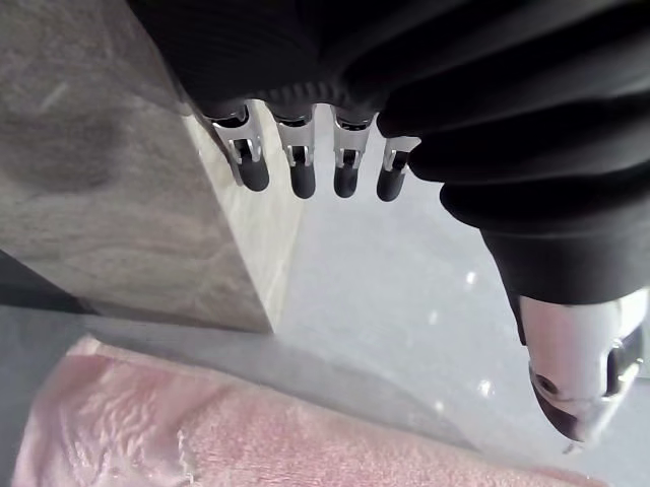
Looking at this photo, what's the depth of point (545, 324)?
8.3 centimetres
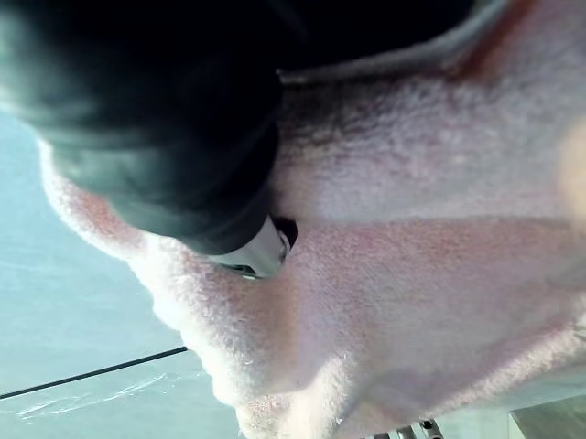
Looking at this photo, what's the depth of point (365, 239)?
12.5 centimetres
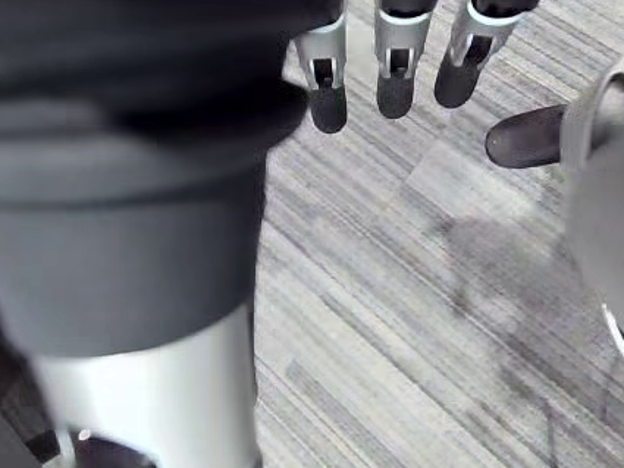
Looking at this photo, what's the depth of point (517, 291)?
60.0 centimetres
